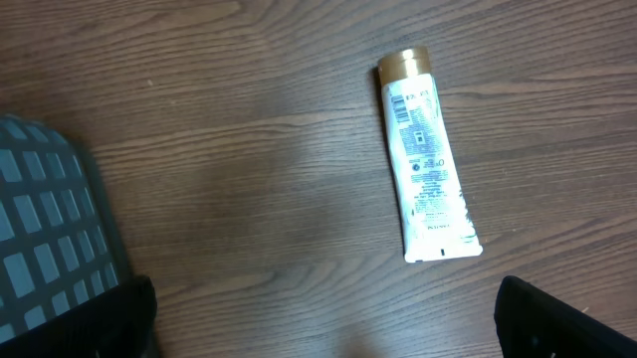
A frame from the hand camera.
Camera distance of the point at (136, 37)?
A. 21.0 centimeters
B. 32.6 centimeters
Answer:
B
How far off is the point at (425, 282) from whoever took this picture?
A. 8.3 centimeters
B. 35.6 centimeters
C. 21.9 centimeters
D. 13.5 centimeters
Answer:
B
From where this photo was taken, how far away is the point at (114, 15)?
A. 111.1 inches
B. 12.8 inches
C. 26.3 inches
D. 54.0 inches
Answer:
B
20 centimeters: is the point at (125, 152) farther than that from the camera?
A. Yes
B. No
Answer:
A
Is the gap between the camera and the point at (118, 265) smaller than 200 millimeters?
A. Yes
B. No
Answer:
B
